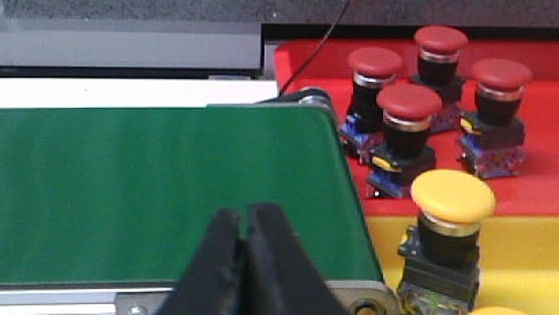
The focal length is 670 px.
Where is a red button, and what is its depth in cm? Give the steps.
Location: (375, 63)
Endpoints: (348, 58), (400, 66)
Size in pixels = sqrt((400 - 348)**2 + (66 - 58)**2) = 53 px
Physical size ~ 3.5 cm
Distance = focal length * physical size / size in pixels = 670 * 3.5 / 53 = 44.2 cm
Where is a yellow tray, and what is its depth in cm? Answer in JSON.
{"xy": [541, 265], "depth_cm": 38.0}
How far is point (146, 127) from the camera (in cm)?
38.5
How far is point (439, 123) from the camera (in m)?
0.512
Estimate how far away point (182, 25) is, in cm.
58.4
